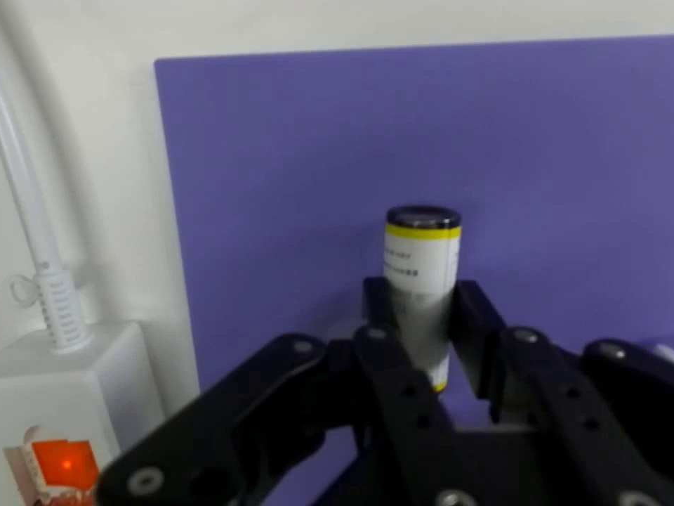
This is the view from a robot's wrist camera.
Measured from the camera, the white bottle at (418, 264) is 16.1 centimetres away.
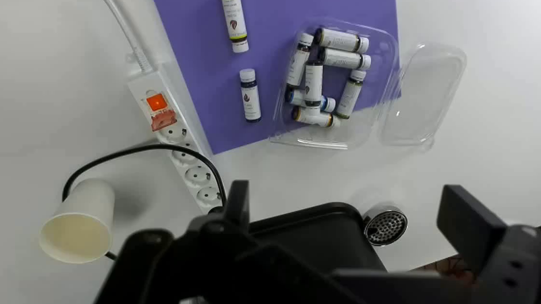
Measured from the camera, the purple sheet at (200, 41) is 49.1 centimetres away.
